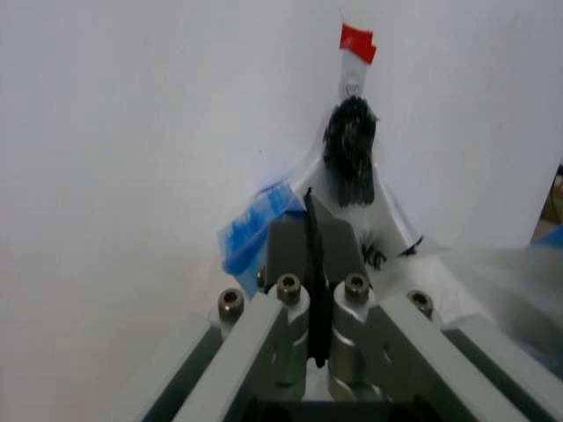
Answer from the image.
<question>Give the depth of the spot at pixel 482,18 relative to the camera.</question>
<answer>~477 mm</answer>
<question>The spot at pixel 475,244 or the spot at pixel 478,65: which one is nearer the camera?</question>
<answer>The spot at pixel 478,65</answer>
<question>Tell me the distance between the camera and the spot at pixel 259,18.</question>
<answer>~398 mm</answer>
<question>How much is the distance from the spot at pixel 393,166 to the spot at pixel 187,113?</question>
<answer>~355 mm</answer>
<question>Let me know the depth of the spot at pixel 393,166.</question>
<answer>~511 mm</answer>
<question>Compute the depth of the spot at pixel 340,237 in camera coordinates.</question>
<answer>~114 mm</answer>
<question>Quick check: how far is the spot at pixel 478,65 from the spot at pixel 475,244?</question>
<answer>~267 mm</answer>
